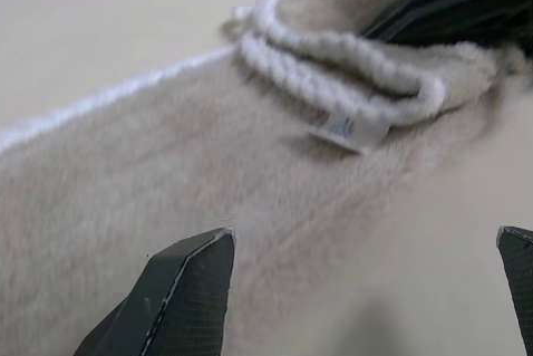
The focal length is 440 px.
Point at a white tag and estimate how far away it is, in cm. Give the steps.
Pixel: (360, 135)
Endpoints: (318, 127), (382, 139)
Apparent span = sqrt((382 - 318)^2 + (139 - 127)^2) = 65 px
Real span: about 2.5 cm
Distance = focal length * real span / apparent span = 440 * 2.5 / 65 = 16.9 cm
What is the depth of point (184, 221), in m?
0.138
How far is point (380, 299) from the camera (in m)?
0.129
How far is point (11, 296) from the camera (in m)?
0.115
